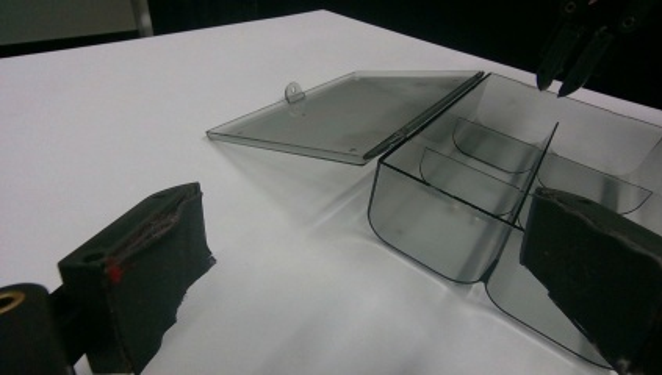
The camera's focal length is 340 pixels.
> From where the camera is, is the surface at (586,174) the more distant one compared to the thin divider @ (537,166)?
yes
